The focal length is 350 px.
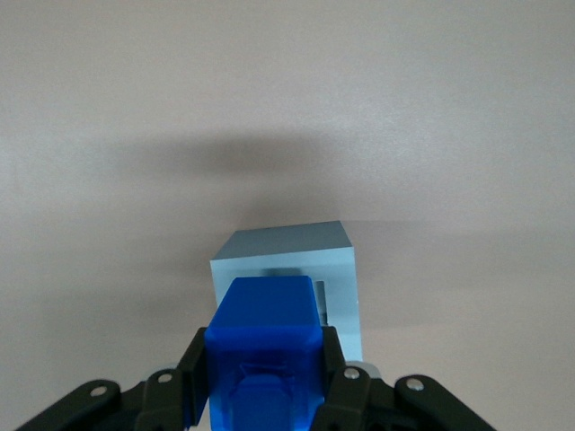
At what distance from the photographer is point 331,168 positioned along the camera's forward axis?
287mm

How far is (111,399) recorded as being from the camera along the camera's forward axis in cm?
10.1

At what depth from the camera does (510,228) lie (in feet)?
0.952

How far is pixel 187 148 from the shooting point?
0.289 metres

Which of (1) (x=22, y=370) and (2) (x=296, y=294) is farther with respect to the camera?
(1) (x=22, y=370)

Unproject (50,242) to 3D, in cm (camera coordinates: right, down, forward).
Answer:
(-21.5, 2.4, 30.6)

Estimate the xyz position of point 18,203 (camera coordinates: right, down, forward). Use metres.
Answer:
(-0.240, -0.011, 0.301)

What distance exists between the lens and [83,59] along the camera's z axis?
11.01 inches

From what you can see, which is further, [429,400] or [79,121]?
[79,121]

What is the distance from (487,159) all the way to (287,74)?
0.177 m

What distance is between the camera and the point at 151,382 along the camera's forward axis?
0.339ft

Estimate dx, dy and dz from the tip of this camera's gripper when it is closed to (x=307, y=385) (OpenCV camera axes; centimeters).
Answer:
(1.6, 1.1, -2.4)

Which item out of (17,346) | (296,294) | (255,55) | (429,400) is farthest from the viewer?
(17,346)

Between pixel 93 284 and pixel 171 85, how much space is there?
189 millimetres

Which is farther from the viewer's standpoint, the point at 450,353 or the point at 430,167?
the point at 450,353

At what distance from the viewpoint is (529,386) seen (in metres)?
0.312

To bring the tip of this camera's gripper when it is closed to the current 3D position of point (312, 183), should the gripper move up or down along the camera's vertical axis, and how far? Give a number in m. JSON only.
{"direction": "up", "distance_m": 0.080}

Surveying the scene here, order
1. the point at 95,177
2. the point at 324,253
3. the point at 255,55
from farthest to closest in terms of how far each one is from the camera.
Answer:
the point at 95,177 > the point at 255,55 > the point at 324,253

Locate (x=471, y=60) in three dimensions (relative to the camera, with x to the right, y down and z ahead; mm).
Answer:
(142, -123, 270)

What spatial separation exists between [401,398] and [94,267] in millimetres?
297

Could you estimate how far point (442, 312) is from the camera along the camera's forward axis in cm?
30.4

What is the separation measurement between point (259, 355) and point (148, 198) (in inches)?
8.25

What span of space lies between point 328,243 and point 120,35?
0.235 meters

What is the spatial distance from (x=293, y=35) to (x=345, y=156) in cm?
10.4

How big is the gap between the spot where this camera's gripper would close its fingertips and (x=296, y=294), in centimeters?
2.4

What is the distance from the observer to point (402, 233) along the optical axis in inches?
11.58

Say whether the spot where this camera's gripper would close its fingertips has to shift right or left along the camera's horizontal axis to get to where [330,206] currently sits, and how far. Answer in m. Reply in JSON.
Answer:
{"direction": "right", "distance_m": 0.042}
